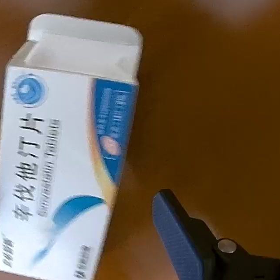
3D distance between the wooden floor at (266, 110) and the surface at (102, 23):
8.7 cm
the wooden floor at (266, 110) depth:
12.1 cm
the surface at (102, 23) depth estimate:
9.3 cm
depth reading for the surface at (238, 123):
11.9 cm
measured depth of the surface at (164, 221):
10.5 cm
